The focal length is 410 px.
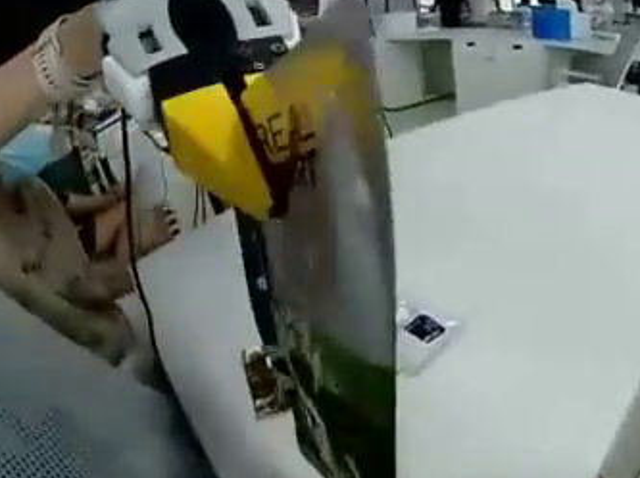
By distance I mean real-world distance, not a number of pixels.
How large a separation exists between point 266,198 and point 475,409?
0.553 feet

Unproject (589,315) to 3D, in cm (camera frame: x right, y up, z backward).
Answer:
(18.4, -4.7, -23.2)

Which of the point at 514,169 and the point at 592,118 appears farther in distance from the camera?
the point at 592,118

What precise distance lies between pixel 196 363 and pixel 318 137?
0.844 ft

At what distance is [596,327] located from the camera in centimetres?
22.1

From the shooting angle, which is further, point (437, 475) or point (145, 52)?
point (437, 475)

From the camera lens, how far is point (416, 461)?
0.181 meters

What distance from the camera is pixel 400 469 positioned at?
18.0 cm

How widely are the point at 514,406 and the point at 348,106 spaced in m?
0.194

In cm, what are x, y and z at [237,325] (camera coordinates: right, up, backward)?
(-6.9, -6.8, -32.2)

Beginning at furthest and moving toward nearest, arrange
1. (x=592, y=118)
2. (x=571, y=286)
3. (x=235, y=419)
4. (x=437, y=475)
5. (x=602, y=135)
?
(x=592, y=118) > (x=602, y=135) > (x=571, y=286) > (x=235, y=419) > (x=437, y=475)

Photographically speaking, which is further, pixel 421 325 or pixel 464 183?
pixel 464 183

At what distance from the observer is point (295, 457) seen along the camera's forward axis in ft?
0.667

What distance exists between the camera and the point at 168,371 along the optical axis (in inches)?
11.66

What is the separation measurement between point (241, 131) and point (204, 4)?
0.265 ft

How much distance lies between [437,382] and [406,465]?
0.189ft

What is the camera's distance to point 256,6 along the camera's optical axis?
147 millimetres

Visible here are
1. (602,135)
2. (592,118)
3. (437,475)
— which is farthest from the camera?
(592,118)

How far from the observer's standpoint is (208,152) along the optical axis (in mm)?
108

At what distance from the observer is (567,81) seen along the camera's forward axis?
7.354ft

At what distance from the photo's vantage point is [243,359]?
285mm

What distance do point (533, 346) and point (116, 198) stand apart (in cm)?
158.0

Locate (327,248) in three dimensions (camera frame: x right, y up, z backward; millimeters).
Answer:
(2, -2, -91)
